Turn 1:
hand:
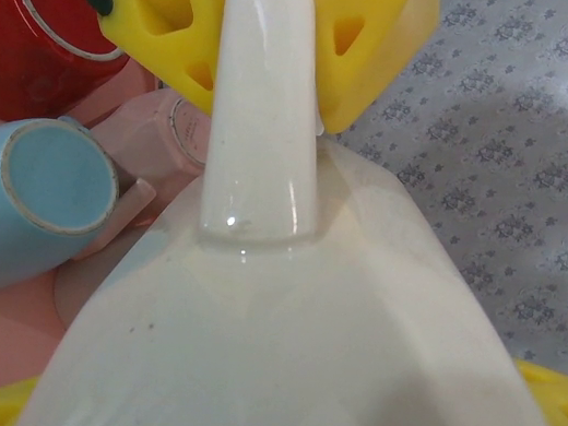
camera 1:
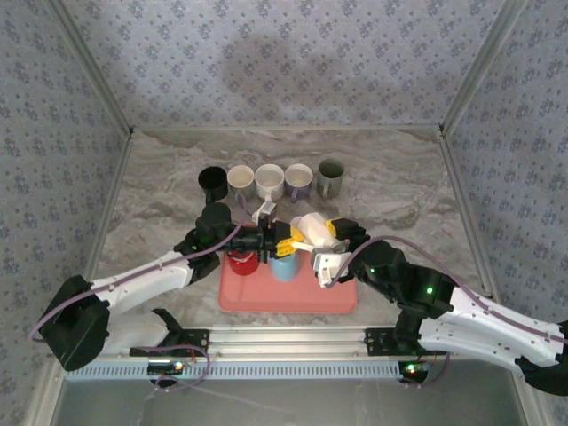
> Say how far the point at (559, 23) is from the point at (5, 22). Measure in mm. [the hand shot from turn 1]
678 millimeters
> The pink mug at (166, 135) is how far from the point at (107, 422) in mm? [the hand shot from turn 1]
220 millimeters
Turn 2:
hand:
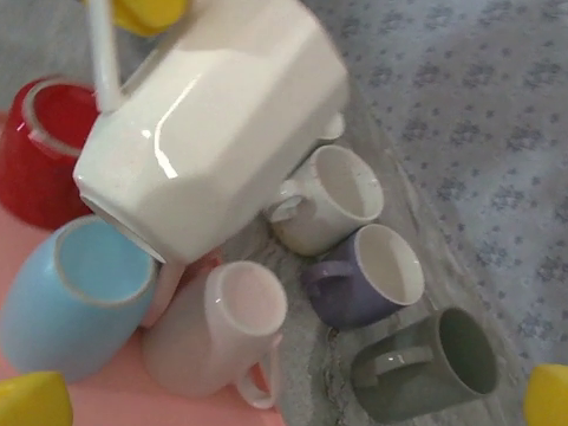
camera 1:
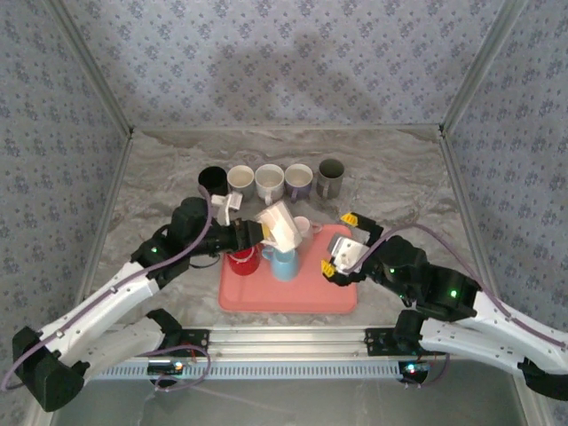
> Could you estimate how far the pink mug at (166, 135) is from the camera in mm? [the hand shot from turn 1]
252 millimeters
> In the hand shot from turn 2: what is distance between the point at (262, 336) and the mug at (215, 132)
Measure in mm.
163 millimeters
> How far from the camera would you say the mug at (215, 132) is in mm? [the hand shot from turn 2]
171 millimeters
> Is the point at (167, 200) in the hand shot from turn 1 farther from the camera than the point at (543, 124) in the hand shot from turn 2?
Nope
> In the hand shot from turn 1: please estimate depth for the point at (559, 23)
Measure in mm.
605 millimeters
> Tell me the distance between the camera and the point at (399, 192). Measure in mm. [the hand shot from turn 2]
690 millimeters
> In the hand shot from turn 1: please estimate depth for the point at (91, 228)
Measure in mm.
204 millimeters
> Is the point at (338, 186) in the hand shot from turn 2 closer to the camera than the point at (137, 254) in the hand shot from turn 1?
Nope
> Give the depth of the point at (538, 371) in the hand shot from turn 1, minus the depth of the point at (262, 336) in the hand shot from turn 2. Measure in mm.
-215 millimeters
